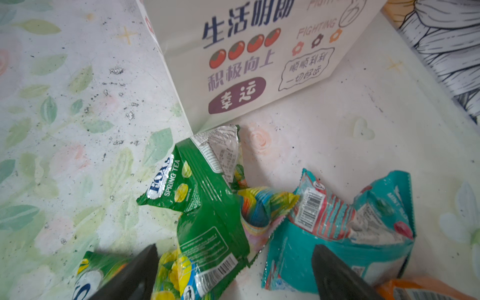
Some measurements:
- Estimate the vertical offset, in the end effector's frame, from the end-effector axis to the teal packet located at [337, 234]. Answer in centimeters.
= 3 down
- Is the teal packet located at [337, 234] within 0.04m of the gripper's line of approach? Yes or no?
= No.
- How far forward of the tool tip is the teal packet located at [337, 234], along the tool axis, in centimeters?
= 4
